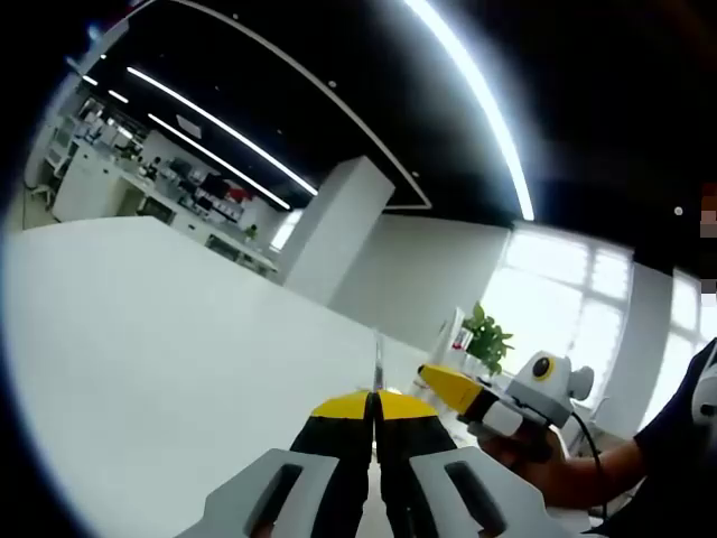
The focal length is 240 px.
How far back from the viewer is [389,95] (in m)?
1.871

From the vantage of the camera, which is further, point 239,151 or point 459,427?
point 239,151

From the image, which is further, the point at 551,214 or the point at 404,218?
the point at 404,218

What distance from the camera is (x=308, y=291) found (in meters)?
2.875

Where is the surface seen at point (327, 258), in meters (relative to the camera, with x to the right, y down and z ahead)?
(-0.525, -0.318, 2.917)

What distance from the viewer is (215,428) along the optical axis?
4.20 inches

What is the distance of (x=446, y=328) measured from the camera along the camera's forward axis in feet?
1.282

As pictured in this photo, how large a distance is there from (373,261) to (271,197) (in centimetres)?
297.4

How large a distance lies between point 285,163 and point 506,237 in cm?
410.6

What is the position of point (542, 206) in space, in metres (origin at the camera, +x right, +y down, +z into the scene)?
(2.071, -0.925, 2.188)

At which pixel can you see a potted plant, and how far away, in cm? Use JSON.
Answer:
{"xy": [487, 336], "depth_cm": 98.0}

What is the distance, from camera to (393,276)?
139.58 inches

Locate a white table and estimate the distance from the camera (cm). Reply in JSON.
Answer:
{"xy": [168, 336], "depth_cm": 15.7}

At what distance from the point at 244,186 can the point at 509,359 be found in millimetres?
5698

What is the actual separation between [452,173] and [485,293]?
150.5cm

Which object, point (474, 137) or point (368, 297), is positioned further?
point (368, 297)

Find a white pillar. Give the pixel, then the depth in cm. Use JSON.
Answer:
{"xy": [336, 224], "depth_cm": 287.9}

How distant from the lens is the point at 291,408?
0.616ft

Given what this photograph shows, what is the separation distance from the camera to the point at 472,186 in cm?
261.3

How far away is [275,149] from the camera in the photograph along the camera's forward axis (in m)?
3.699
